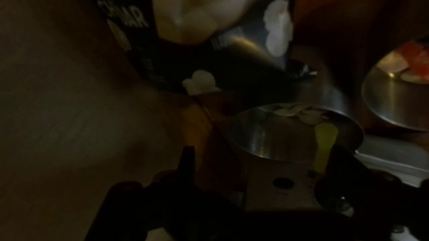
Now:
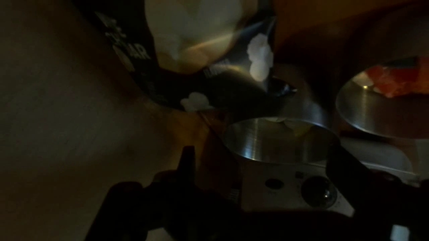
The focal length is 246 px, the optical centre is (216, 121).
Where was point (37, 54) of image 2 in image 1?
[18, 22]
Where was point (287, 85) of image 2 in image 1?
[306, 65]
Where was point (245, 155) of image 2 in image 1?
[252, 151]
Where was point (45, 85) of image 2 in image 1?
[26, 59]
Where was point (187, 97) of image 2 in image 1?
[190, 77]
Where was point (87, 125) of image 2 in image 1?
[76, 109]
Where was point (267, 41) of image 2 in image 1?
[288, 8]
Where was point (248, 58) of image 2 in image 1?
[264, 27]
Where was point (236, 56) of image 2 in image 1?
[250, 24]
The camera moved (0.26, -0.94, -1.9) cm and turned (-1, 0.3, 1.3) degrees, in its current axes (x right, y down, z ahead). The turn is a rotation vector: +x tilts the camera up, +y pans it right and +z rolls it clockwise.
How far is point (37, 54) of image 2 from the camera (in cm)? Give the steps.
In image 1: (18, 22)
Lens distortion: small
Corrected for the turn = (18, 22) rotated by (1, -0.3, -1.3) degrees = (12, 21)
Disparity in y = 21 - 54 = -33 px
Pixels from centre = 21 - 121 = -100 px
Depth = (focal length * move down - pixels from centre * move ahead) / disparity = (246 * (-0.94) - (-100) * (-1.9)) / (-33) = (-231.24 - 190) / (-33) = -421.24 / (-33) = 12.8 cm
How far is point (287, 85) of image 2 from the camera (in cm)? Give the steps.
In image 1: (306, 65)
Lens distortion: small
Corrected for the turn = (306, 65) rotated by (1, -0.3, -1.3) degrees = (304, 59)
Disparity in y = 59 - 85 = -26 px
Pixels from centre = 59 - 121 = -62 px
Depth = (focal length * move down - pixels from centre * move ahead) / disparity = (246 * (-0.94) - (-62) * (-1.9)) / (-26) = (-231.24 - 117.8) / (-26) = -349.04 / (-26) = 13.4 cm
